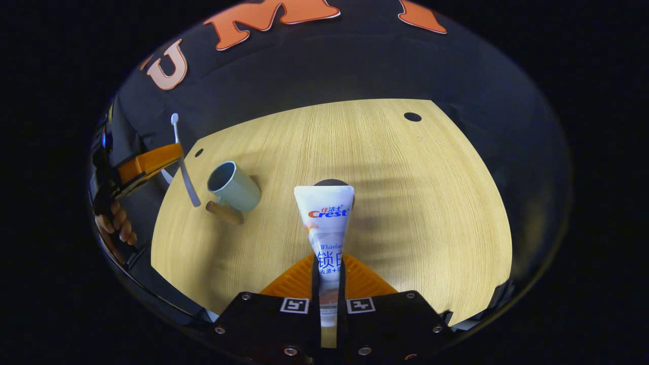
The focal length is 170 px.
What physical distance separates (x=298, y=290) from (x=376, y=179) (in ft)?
0.834

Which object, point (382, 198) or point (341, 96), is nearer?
point (382, 198)

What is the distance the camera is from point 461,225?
0.653 feet

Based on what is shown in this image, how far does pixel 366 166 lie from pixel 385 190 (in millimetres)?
72

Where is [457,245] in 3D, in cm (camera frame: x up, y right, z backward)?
(-11.0, 21.8, -18.3)

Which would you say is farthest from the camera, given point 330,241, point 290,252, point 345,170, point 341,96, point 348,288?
point 341,96

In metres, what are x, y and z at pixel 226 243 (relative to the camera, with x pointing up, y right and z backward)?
(-0.137, -0.212, -0.282)

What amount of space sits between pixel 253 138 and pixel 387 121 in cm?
40.9

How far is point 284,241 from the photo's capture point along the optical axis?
0.861 feet

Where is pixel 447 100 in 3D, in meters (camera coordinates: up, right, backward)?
(0.311, 0.389, -0.330)

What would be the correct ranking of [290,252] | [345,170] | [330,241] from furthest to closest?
1. [345,170]
2. [290,252]
3. [330,241]

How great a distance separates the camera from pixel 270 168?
0.374 metres

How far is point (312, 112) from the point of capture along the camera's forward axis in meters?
0.473

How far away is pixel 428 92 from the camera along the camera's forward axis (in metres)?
0.328

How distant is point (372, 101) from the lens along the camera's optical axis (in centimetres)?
43.7

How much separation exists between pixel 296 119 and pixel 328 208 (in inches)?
17.69

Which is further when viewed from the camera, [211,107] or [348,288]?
[211,107]

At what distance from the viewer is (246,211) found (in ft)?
1.008

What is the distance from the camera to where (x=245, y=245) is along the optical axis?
0.892 feet

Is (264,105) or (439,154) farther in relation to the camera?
(264,105)

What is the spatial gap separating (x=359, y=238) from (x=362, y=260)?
0.041 meters

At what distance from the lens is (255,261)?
0.815 ft

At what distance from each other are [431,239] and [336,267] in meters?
0.184
